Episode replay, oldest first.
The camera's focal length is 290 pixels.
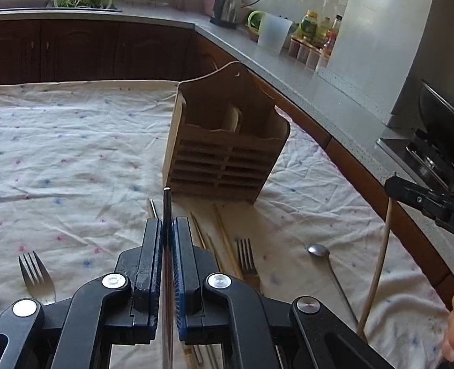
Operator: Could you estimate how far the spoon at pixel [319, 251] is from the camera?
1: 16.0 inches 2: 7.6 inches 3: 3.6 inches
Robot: 1
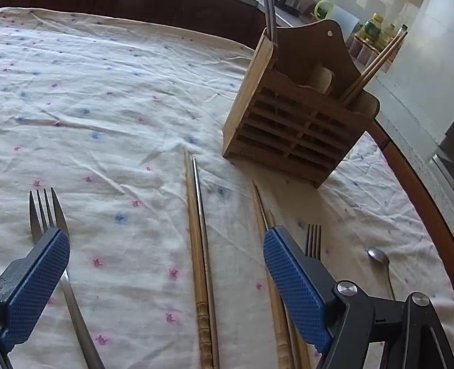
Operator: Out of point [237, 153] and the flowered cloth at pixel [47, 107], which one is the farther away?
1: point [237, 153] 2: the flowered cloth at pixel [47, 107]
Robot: 1
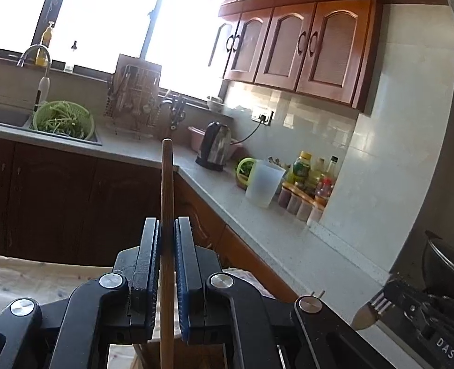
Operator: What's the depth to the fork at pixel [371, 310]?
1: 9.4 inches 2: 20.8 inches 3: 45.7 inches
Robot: 1
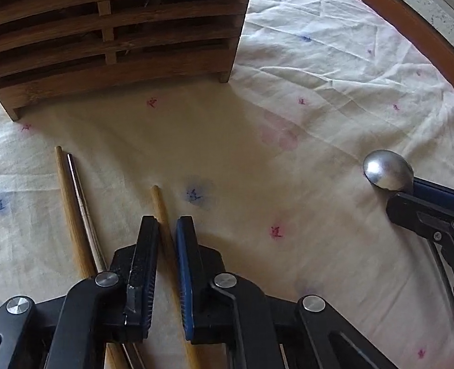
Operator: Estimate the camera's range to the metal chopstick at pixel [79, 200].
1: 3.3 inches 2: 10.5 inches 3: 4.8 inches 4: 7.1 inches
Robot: 3
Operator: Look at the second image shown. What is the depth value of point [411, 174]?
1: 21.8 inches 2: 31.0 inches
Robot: 1
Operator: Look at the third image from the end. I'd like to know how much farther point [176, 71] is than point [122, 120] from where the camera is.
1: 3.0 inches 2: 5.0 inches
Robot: 2
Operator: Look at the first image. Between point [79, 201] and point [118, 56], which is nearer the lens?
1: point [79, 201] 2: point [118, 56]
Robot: 1
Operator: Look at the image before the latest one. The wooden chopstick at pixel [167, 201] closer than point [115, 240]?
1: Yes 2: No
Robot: 1
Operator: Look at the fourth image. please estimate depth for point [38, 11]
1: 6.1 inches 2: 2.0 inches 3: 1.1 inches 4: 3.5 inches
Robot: 4
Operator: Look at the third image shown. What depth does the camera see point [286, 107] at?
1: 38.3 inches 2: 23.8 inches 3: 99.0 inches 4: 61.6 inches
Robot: 4
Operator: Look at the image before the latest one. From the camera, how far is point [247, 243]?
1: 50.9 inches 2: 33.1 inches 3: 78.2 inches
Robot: 2
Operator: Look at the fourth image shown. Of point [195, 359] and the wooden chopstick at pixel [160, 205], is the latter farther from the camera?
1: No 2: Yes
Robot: 2
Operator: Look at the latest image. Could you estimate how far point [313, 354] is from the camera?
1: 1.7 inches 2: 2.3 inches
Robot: 2
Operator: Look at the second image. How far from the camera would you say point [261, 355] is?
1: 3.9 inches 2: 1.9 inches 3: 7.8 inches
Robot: 3
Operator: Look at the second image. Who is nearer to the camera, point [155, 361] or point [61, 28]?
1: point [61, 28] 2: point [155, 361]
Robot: 2
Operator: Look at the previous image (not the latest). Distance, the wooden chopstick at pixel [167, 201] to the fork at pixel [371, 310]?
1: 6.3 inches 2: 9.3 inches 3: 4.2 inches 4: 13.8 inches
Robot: 2
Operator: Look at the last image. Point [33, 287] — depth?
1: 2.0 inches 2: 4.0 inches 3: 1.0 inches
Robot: 2
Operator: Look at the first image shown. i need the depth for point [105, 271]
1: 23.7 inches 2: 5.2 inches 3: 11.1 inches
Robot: 3
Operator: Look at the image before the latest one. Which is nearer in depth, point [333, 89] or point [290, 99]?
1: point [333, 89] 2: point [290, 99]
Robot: 1
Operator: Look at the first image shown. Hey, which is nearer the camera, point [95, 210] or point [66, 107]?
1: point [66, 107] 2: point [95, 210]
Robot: 2
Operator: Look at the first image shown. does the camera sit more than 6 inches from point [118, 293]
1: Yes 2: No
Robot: 2
